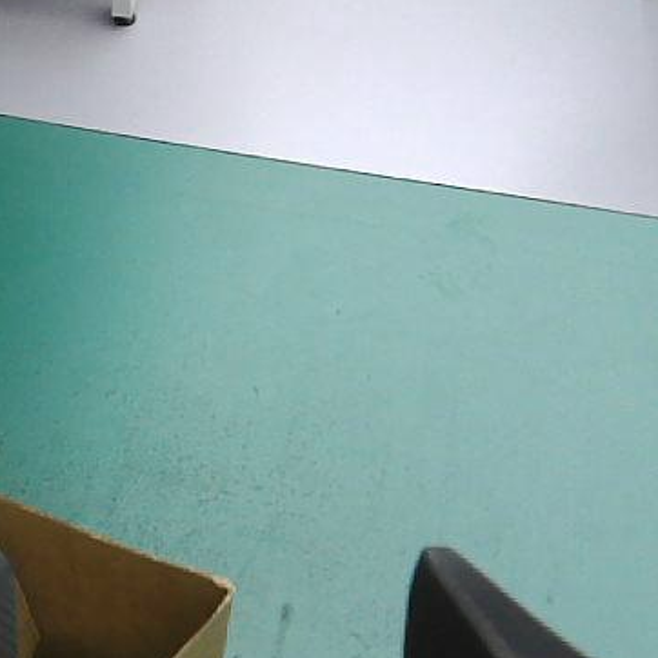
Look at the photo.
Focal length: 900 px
Lining up the fingers on the box at (131, 626) means moving them 2.9 cm left and 15.8 cm down.
The fingertips would draw level with the box at (131, 626) after a forward move of 21.2 cm.
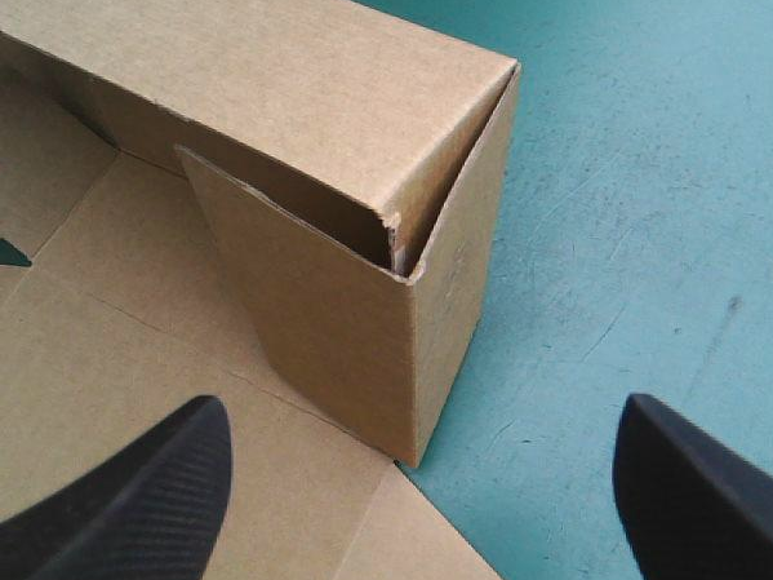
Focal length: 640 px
Lining up the fingers on the box at (340, 131) means moving them 2.3 cm left and 4.5 cm up.
The fingertips would draw level with the box at (340, 131) after a forward move of 9.1 cm.
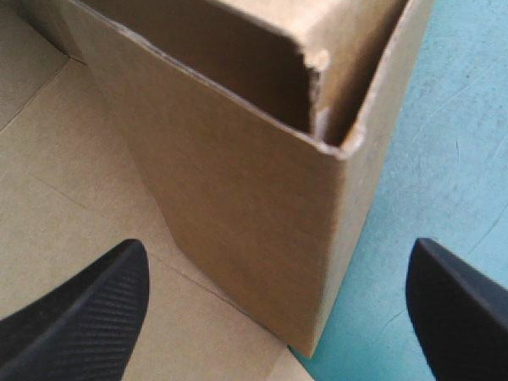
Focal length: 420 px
Lining up the fingers on the box at (252, 91) means moving them 0.5 cm left and 5.4 cm up.
